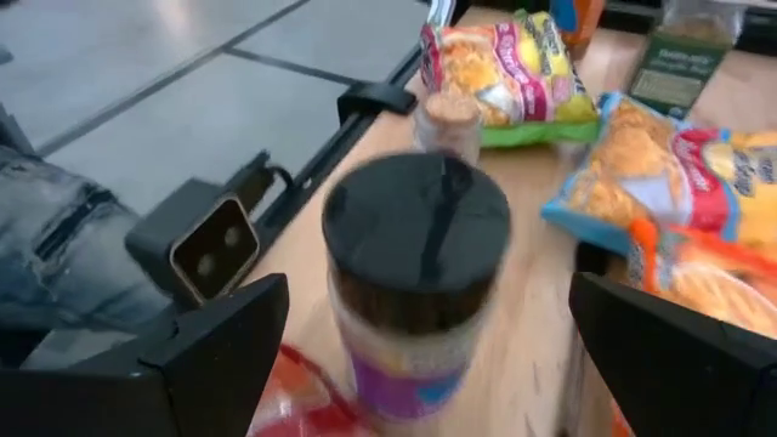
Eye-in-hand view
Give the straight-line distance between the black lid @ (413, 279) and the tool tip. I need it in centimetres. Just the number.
3.1
